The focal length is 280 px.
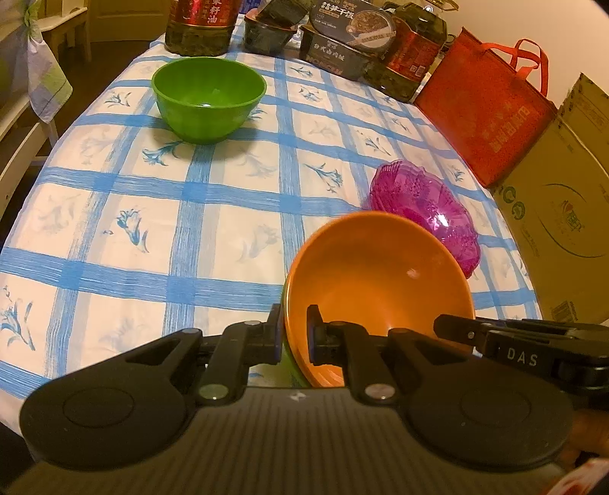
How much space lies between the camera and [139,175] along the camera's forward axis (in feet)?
0.951

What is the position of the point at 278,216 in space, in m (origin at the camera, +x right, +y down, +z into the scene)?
(-0.021, -0.028, 0.322)

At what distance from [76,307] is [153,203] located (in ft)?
0.451

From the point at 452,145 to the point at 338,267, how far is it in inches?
24.19

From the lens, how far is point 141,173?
11.49 inches

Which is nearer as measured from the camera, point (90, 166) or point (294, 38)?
point (90, 166)

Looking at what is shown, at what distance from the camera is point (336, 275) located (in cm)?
22.6

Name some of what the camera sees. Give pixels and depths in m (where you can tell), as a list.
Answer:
- orange bowl [380,281]: 0.234 m
- blue-checked tablecloth [190,236]: 0.273 m
- red bag [483,114]: 0.523 m
- green bowl [208,97]: 0.367 m
- cardboard box [563,213]

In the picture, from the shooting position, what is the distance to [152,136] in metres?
0.329

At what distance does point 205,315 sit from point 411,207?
31.7cm

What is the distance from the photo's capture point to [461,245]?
357 millimetres

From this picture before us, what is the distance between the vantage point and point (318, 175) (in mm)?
379

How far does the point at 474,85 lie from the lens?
520 millimetres

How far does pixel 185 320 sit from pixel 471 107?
73.8 centimetres

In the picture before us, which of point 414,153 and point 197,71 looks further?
point 414,153

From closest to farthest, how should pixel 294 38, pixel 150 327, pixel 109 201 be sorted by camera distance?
pixel 150 327 → pixel 109 201 → pixel 294 38

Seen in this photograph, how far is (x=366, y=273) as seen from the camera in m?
0.233

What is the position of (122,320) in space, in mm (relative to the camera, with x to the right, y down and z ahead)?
(-151, 68, 207)
